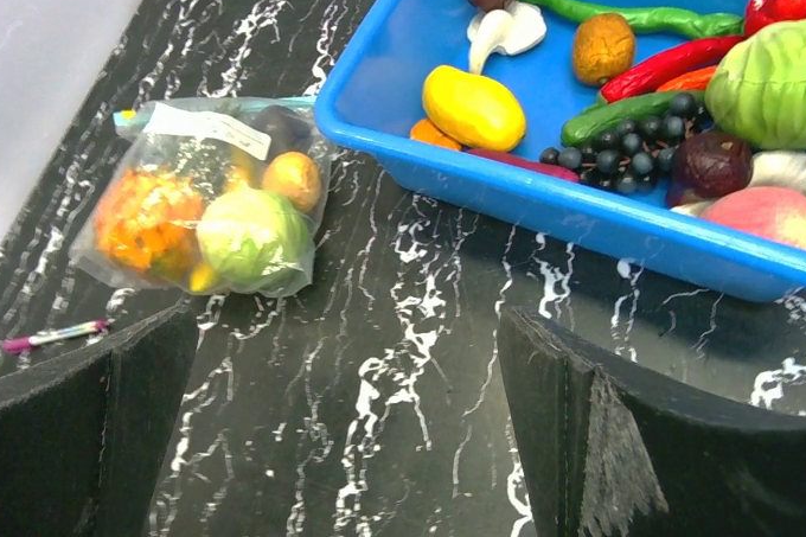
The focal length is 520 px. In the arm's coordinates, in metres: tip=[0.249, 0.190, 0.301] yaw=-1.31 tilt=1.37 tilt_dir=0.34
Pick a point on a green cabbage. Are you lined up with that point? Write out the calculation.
Green cabbage: at (789, 95)
Going straight down, the gripper lands at: (493, 441)
Error right in the picture ≈ 0.226 m
Error up in the picture ≈ 0.185 m
Picture right, in the arm's axes = (cos(yaw), sin(yaw)) = (cos(-1.31), sin(-1.31)) = (0.258, -0.966)
Picture up, in the arm's axes = (-sin(yaw), cos(yaw)) = (0.966, 0.258)
Move = error right × picture right + error up × picture up = 0.226 × (0.258, -0.966) + 0.185 × (0.966, 0.258) = (0.237, -0.171) m
Goal = tip + move = (0.249, 0.190) + (0.237, -0.171) = (0.486, 0.019) m
Distance to move = √(0.237² + (-0.171)²) = 0.292 m
Lined up (within 0.02 m)? 0.292 ≥ 0.02, so no
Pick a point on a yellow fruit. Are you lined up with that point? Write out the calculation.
Yellow fruit: at (472, 107)
Going straight down, the gripper lands at: (493, 441)
Error right in the picture ≈ 0.024 m (measured parallel to the ground, though from here the point appears left of the landing spot)
Error up in the picture ≈ 0.272 m
Picture right, in the arm's axes = (cos(yaw), sin(yaw)) = (cos(-1.31), sin(-1.31)) = (0.258, -0.966)
Picture up, in the arm's axes = (-sin(yaw), cos(yaw)) = (0.966, 0.258)
Move = error right × picture right + error up × picture up = 0.024 × (0.258, -0.966) + 0.272 × (0.966, 0.258) = (0.269, 0.047) m
Goal = tip + move = (0.249, 0.190) + (0.269, 0.047) = (0.518, 0.237) m
Distance to move = √(0.269² + 0.047²) = 0.273 m
Lined up (within 0.02 m)? 0.273 ≥ 0.02, so no
